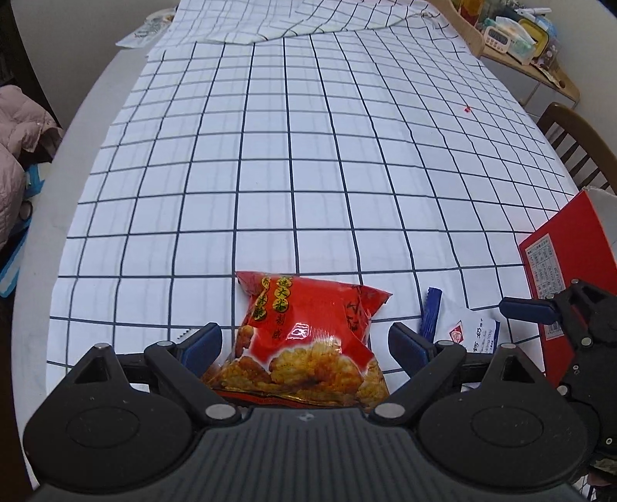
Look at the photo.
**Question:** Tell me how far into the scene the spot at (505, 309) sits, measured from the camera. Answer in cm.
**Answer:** 19.3

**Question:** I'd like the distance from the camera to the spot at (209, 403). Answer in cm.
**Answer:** 6.1

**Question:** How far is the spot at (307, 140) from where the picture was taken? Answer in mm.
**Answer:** 272

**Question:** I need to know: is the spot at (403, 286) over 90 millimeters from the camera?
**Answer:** yes

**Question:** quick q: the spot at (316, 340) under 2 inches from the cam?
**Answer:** no

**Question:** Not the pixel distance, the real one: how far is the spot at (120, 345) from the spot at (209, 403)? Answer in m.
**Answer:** 0.162

